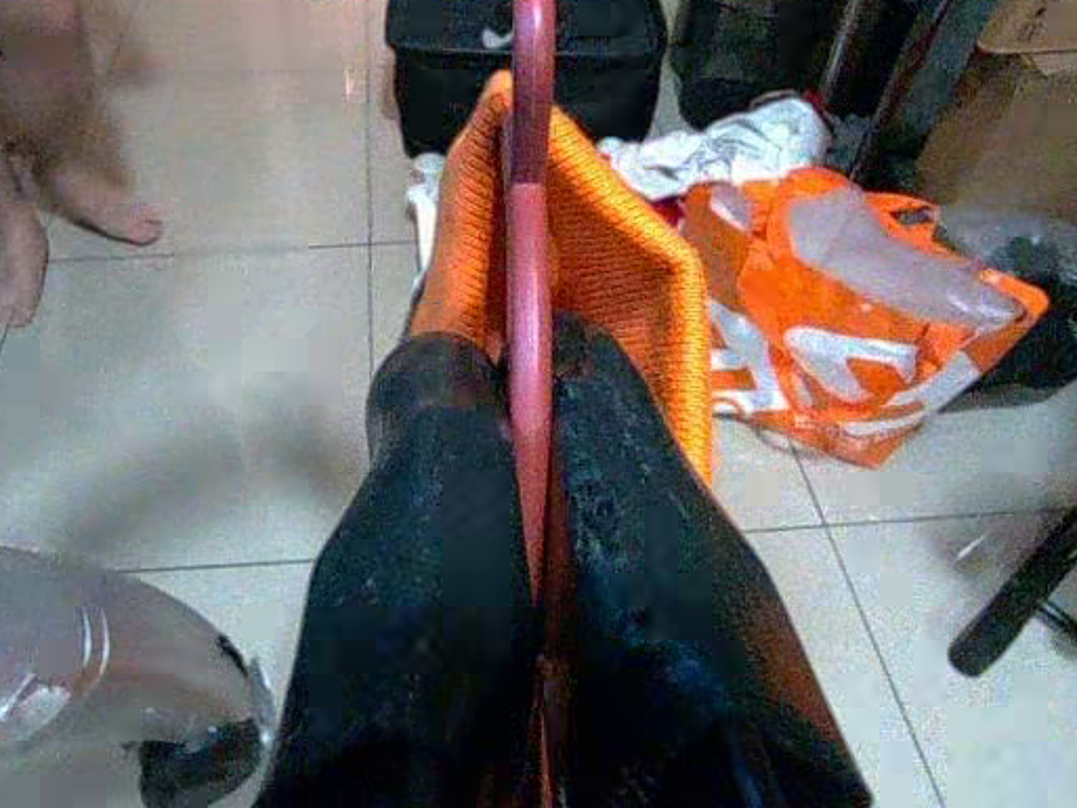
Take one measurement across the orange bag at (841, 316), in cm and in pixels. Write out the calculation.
True size: about 30.3 cm
Opposite edges: (796, 438), (887, 196)
Apparent size = sqrt((887 - 796)^2 + (438 - 196)^2) = 259 px
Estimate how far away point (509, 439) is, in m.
0.073
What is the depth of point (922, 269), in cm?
87.2
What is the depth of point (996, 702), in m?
0.839
